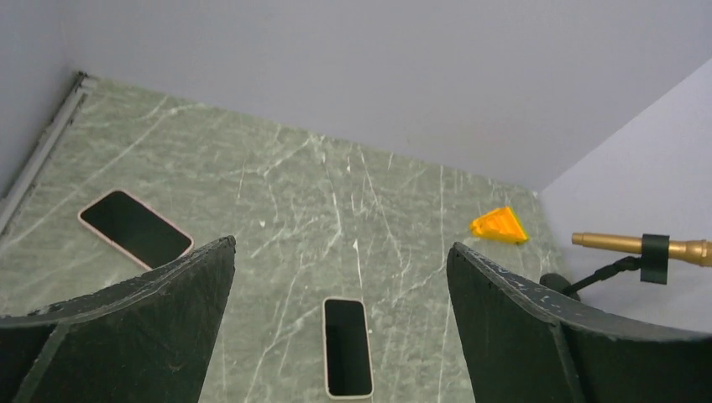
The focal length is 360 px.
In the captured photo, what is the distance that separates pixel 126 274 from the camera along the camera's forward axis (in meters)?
0.496

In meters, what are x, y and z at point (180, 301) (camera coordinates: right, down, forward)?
(-0.050, 0.028, 0.103)

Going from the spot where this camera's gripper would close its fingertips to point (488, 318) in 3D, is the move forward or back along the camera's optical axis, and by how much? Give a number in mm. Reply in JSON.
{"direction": "back", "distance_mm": 47}

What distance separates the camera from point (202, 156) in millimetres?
663

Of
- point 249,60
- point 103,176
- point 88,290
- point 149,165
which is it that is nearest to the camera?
point 88,290

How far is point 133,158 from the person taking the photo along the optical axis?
604 mm

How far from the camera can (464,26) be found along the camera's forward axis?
0.662 meters

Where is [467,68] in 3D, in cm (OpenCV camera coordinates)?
(22.8, -27.5, 73.4)

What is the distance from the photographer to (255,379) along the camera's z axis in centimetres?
48.8

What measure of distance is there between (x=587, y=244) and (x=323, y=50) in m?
0.658

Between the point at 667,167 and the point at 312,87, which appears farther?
the point at 667,167

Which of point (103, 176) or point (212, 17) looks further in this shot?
point (212, 17)

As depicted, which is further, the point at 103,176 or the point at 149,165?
the point at 149,165

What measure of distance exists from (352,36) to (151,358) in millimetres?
670

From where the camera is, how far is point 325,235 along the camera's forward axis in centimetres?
67.2

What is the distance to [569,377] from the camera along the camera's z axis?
0.210 feet

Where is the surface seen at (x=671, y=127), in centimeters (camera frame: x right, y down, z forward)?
(71.0, -17.2, 80.4)

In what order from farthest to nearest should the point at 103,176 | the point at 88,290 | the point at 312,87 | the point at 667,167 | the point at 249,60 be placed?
the point at 667,167 → the point at 312,87 → the point at 249,60 → the point at 103,176 → the point at 88,290

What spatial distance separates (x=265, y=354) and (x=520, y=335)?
0.494 meters

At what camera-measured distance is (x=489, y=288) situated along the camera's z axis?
0.101 metres

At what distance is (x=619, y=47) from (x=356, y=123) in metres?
0.556

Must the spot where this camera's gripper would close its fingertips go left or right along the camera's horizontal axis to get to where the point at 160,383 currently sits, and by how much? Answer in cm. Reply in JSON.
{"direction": "left", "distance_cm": 4.4}

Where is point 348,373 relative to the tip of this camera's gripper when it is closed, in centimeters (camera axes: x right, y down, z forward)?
(-0.4, 23.4, 38.7)

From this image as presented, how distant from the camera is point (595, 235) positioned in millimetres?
735

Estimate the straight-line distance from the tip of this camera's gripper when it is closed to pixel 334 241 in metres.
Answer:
0.528

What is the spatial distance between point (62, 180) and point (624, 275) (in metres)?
1.117

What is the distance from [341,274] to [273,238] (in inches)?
5.28
